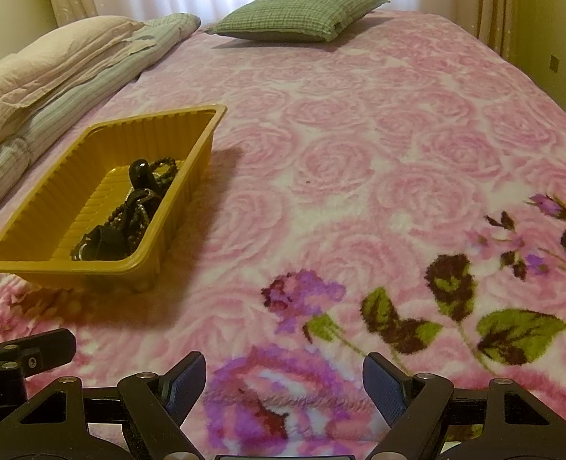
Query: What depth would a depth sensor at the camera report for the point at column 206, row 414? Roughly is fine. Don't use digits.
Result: Twenty centimetres.
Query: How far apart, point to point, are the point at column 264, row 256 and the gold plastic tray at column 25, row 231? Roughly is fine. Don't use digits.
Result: Twenty-eight centimetres.
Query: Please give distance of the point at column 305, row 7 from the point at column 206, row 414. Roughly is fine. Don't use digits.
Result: One hundred one centimetres.
